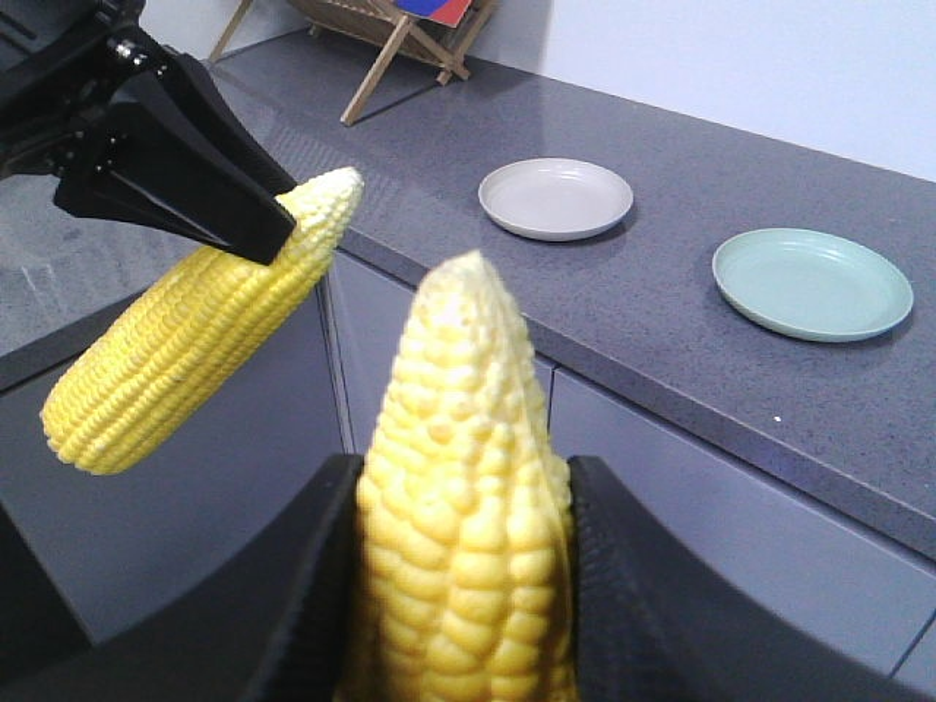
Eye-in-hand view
Question: Hey, how wide's the cob at [209, 313]? Reply in plain English.
Answer: Approximately 49 millimetres.

Question: Check the length of the cob at [209, 313]. Reply in plain English.
Answer: That's around 178 millimetres.

Question: How far does the cob at [209, 313] sit from the white plate at [541, 198]? Reply in plain English.
Answer: 753 millimetres

Question: Tell me the distance between the camera and the cob at [209, 313]. Reply in plain English.
Answer: 302 millimetres.

